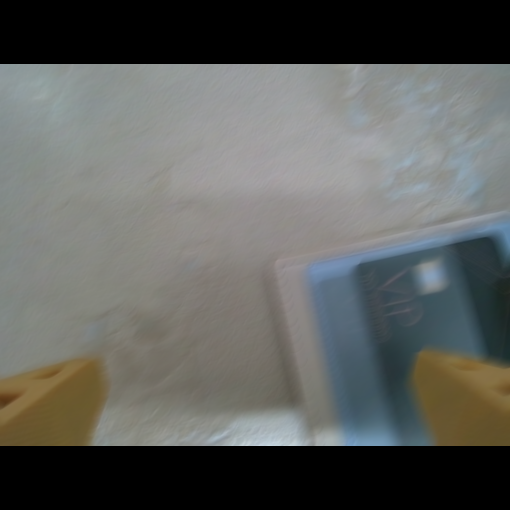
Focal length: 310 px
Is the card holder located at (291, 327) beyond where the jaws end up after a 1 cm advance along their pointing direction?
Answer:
Yes.
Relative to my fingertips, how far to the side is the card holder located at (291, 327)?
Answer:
1.4 cm to the right.
